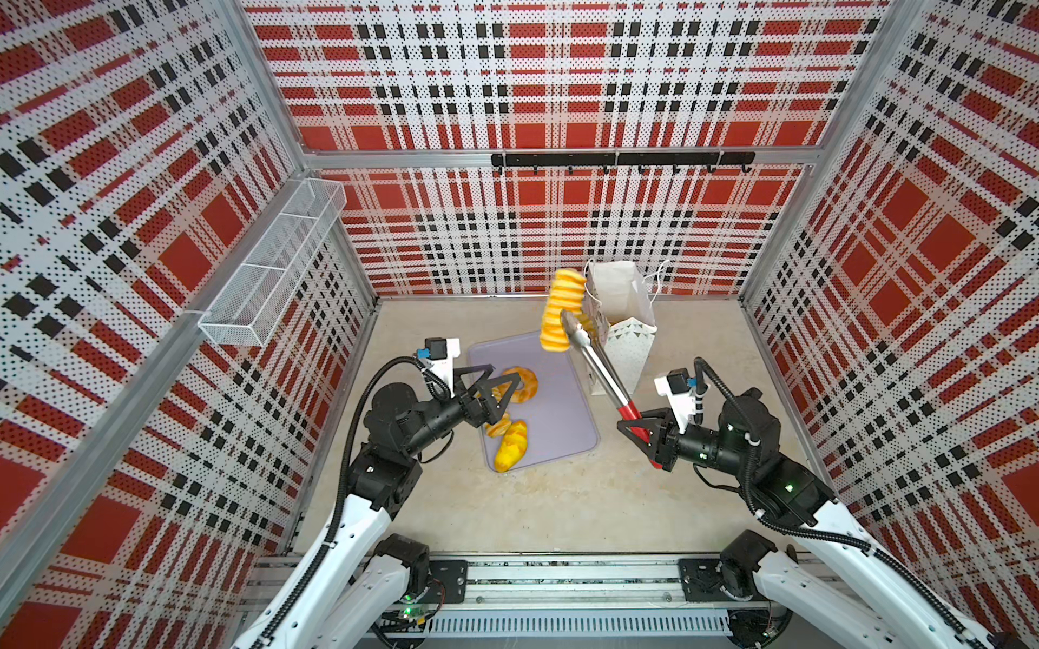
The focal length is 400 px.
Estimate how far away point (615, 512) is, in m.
0.83
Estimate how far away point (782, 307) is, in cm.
110.5
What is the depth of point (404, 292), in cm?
127.8
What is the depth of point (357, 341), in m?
1.19
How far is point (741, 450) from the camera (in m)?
0.54
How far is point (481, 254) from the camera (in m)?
1.17
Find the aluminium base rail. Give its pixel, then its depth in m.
(511, 602), 0.741 m
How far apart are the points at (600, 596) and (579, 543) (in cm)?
9.4
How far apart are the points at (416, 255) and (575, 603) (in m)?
0.95
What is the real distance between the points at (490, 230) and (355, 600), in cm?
86.3
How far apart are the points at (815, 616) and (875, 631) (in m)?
0.07
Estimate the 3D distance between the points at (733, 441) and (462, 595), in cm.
56.3
